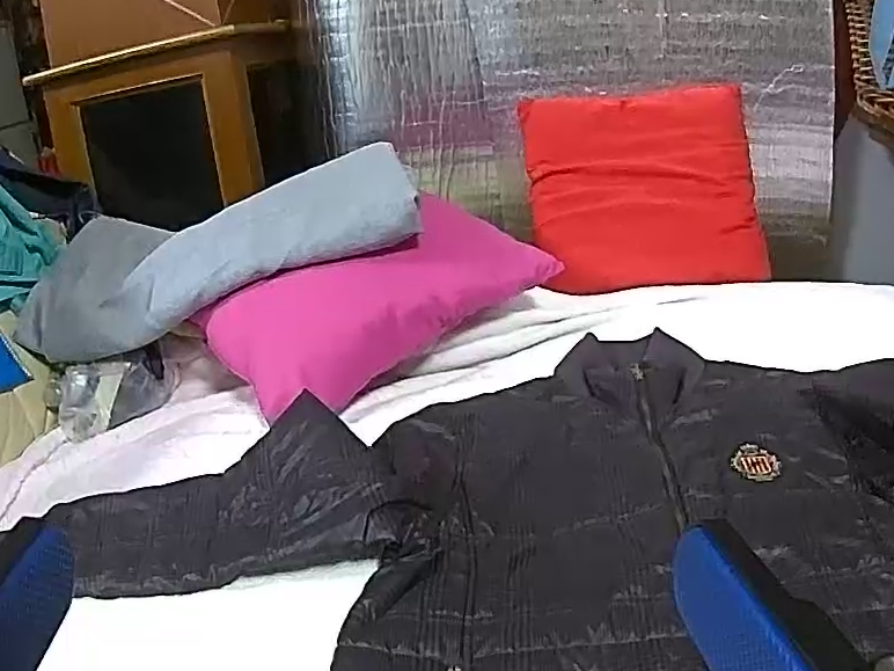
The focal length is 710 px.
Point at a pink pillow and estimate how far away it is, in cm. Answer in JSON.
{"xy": [332, 326], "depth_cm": 77.0}
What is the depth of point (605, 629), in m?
0.428
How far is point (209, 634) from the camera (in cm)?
50.2
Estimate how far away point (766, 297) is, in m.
0.909
